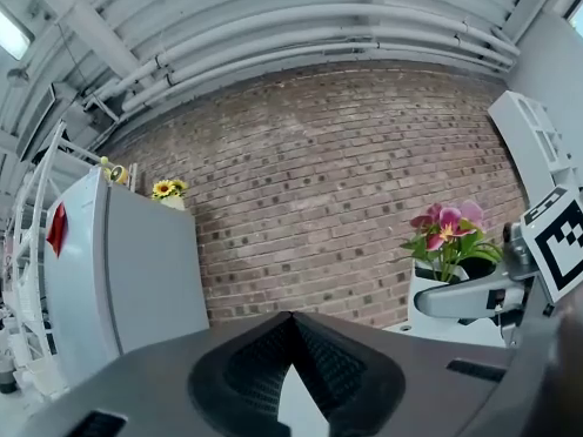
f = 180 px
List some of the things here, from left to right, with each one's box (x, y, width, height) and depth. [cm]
1. yellow sunflower plant: [152, 180, 36, 21], 71.1 cm
2. white flower pot: [160, 196, 26, 14], 74.7 cm

